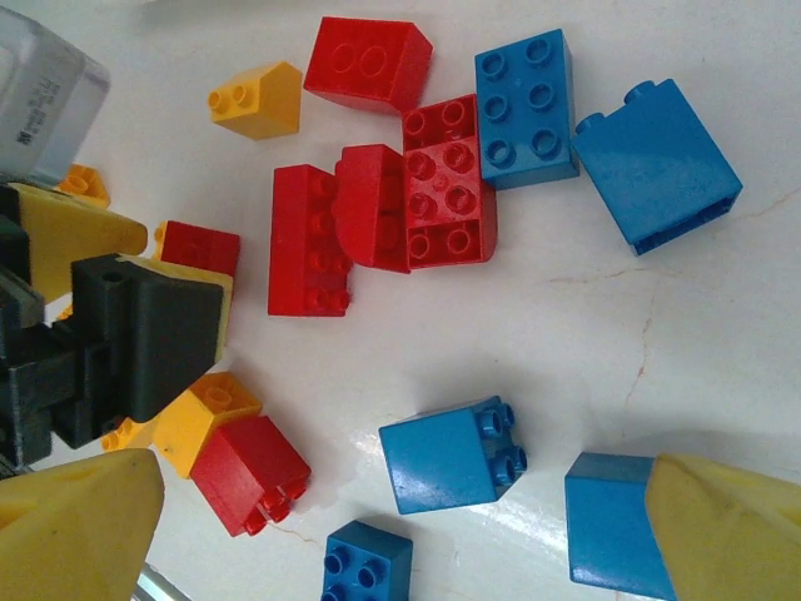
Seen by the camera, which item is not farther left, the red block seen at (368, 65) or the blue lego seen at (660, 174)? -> the blue lego
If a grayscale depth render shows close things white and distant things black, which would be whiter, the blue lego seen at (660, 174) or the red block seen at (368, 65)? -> the blue lego
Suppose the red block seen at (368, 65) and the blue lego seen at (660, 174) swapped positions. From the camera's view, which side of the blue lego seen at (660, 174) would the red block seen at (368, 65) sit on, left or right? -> right
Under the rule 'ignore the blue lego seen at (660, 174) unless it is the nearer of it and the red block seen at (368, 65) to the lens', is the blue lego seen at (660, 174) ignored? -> no
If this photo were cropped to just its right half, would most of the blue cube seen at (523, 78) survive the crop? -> yes
